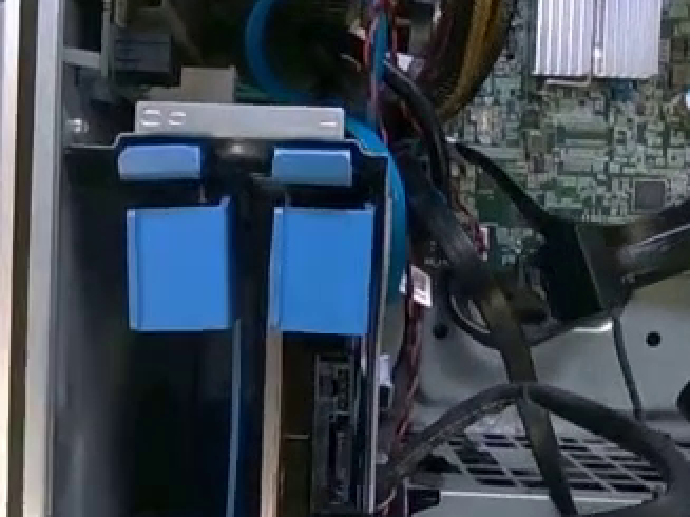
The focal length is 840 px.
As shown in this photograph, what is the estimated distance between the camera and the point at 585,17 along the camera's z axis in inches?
12.16

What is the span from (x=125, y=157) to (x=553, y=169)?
0.189 m

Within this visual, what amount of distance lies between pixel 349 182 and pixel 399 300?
3.25 inches

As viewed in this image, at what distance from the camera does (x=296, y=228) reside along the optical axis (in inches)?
6.90

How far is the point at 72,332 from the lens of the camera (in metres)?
0.192

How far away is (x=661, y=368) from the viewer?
1.078 ft

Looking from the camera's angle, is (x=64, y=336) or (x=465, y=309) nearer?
(x=64, y=336)

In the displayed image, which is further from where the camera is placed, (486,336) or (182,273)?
(486,336)

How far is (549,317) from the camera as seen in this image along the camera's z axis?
0.307 m

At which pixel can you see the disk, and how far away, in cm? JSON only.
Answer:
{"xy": [323, 285], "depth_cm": 17.6}

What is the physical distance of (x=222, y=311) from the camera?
17.5cm

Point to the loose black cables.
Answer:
(674, 486)

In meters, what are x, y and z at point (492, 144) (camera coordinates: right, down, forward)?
(0.053, -0.041, 0.313)

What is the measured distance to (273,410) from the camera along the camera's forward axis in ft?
0.598

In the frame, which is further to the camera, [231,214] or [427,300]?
[427,300]

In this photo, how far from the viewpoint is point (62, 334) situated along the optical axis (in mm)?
183

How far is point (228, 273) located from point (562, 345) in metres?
0.185

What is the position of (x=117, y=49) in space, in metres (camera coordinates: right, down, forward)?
(-0.052, -0.048, 0.189)

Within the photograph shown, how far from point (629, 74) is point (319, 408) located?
0.637ft

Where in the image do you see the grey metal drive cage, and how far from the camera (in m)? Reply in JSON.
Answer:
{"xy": [85, 412], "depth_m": 0.205}
